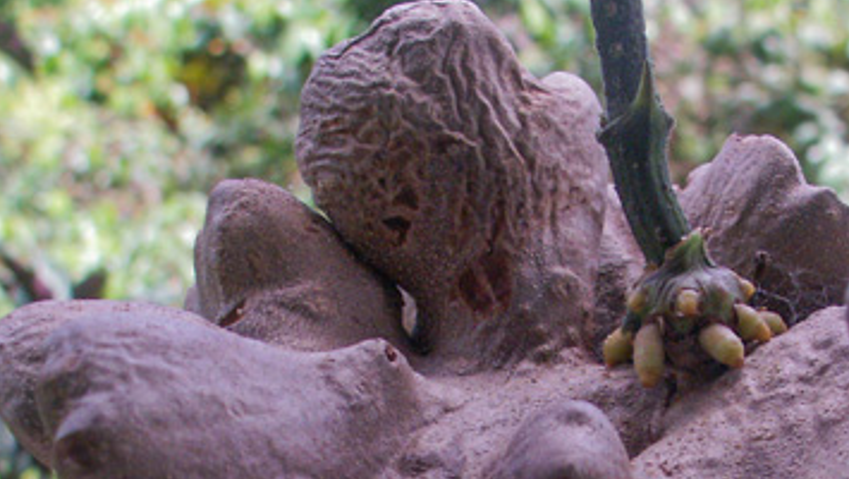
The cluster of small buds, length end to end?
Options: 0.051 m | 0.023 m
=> 0.023 m
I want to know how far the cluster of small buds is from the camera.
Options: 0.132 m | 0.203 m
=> 0.203 m
